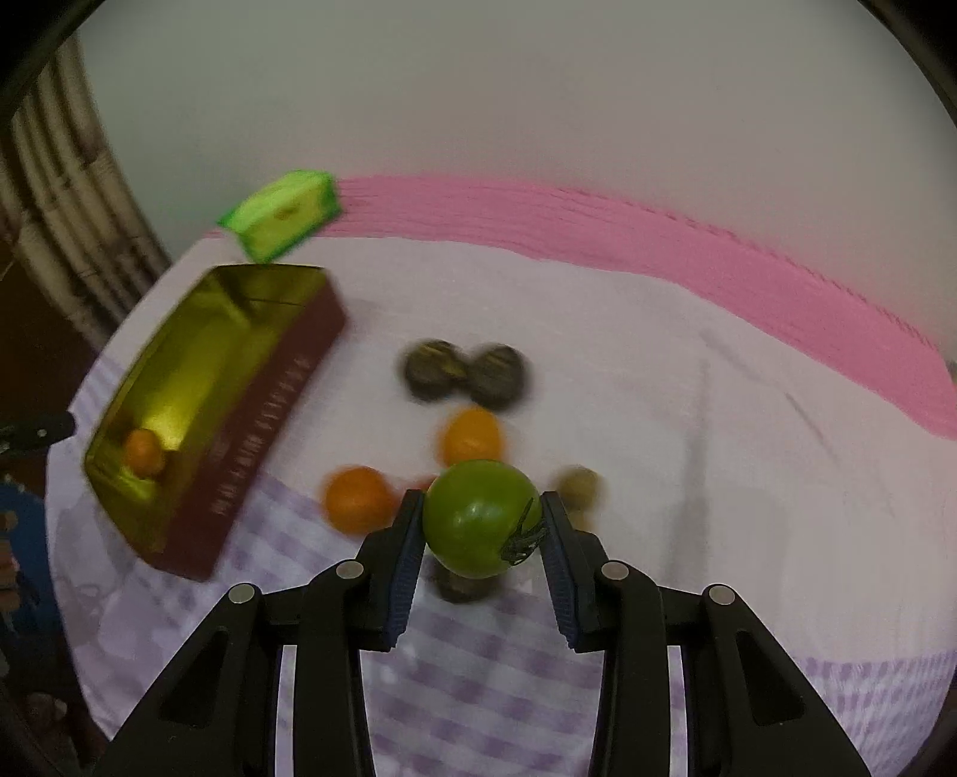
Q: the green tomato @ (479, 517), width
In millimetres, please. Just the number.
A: 33
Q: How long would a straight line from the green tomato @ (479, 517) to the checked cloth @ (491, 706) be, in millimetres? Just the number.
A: 116
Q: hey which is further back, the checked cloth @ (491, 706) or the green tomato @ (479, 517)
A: checked cloth
